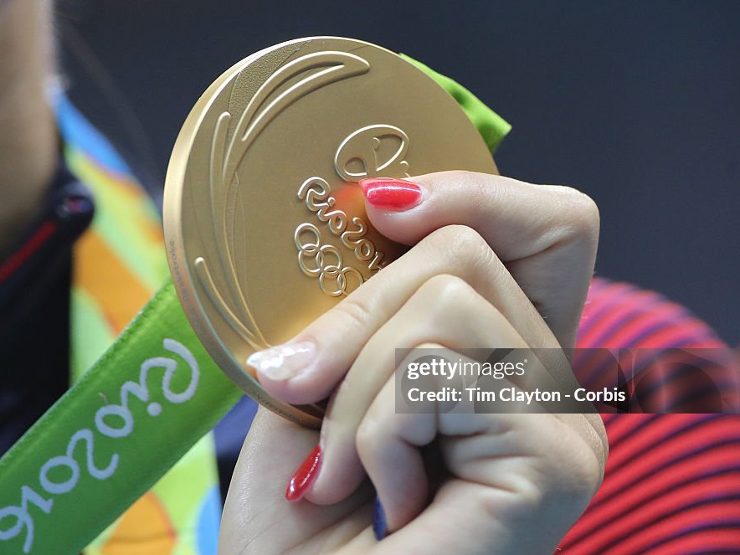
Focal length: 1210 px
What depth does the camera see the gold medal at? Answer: 261 millimeters
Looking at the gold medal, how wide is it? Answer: 74 millimeters
